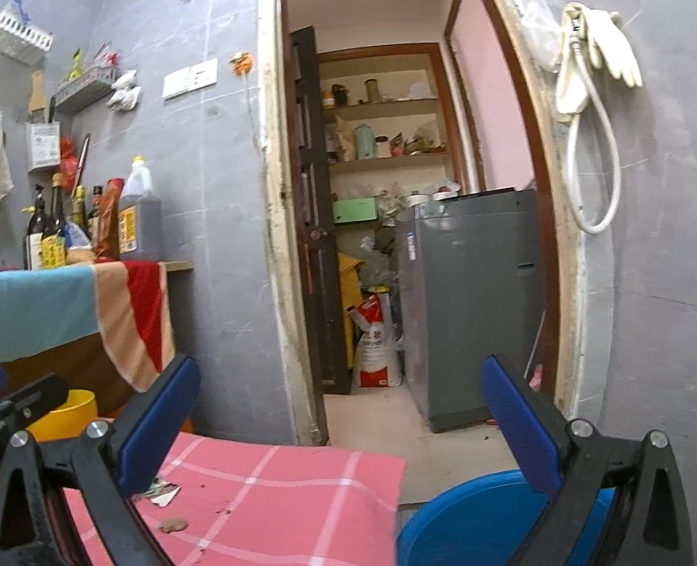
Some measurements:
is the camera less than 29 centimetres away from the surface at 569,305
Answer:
no
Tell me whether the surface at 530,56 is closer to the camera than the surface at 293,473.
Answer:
no
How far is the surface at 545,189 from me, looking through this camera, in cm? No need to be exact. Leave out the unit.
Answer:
72
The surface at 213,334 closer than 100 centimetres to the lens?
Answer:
yes
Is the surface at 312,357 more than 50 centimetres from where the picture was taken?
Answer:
yes
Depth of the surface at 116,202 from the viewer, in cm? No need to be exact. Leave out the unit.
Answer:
59
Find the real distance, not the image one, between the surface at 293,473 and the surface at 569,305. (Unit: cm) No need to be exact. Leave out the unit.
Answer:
73
